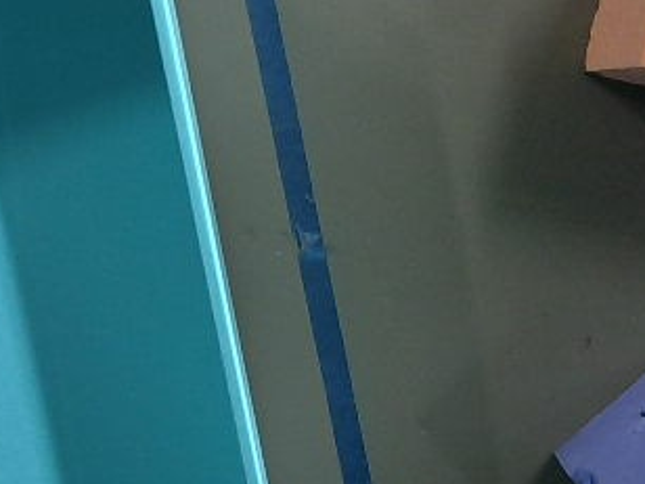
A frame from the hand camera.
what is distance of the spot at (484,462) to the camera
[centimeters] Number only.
35.7
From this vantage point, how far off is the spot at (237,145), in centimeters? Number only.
33.6
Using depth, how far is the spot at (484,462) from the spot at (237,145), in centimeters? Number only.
14.3
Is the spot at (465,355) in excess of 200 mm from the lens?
yes
